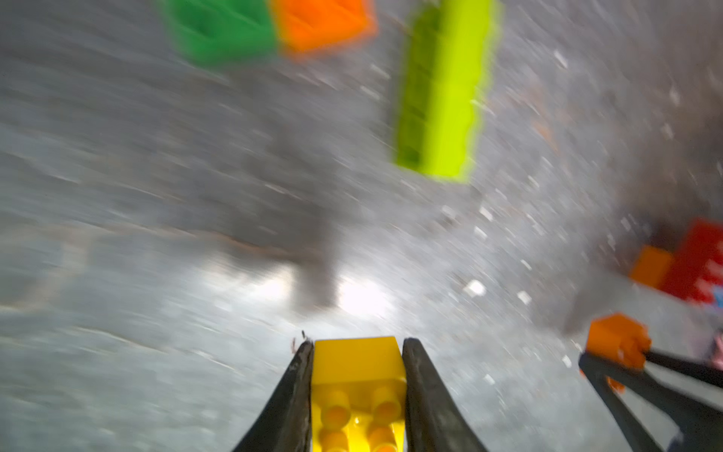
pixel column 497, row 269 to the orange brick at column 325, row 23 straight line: 17.2 cm.
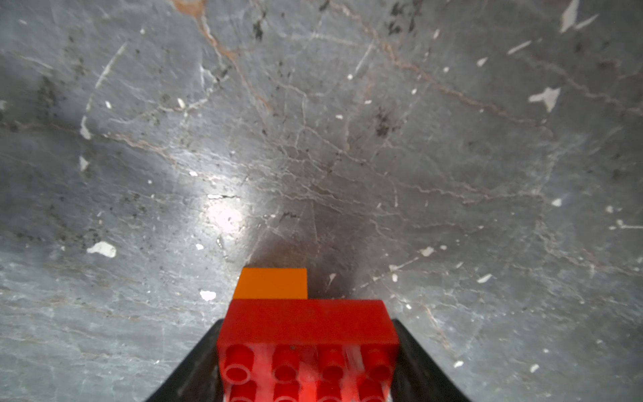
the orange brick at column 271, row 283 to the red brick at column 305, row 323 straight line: 2.6 cm.
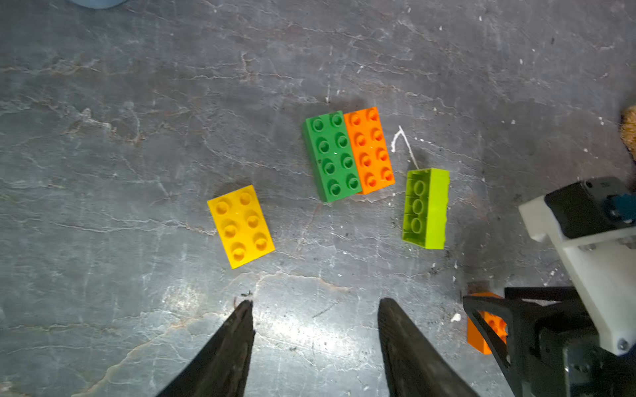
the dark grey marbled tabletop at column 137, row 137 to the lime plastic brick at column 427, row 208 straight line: 22.8 cm.
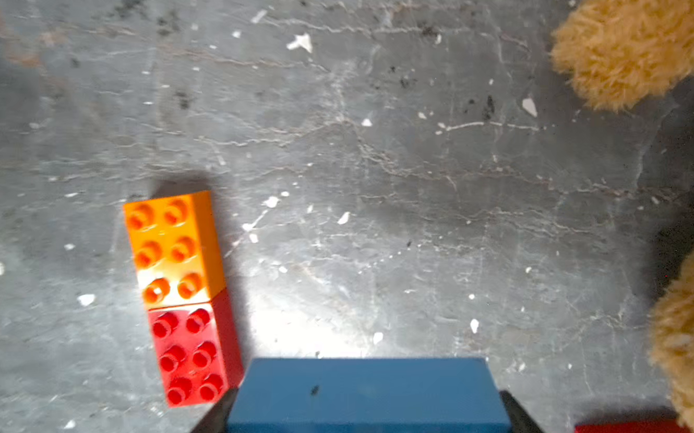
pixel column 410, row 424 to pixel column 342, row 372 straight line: 2.0 cm.
